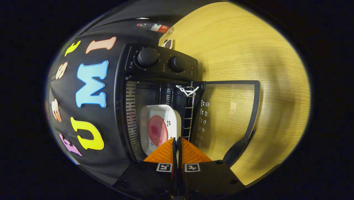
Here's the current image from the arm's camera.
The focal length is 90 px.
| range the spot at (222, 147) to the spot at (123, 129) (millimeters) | 193 |
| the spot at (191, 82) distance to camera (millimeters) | 187 |
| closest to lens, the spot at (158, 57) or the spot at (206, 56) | spot at (158, 57) |
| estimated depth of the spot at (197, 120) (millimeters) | 203 |
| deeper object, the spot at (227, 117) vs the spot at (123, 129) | spot at (227, 117) |
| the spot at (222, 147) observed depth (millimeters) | 144 |
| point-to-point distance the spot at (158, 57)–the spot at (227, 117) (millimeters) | 176 |
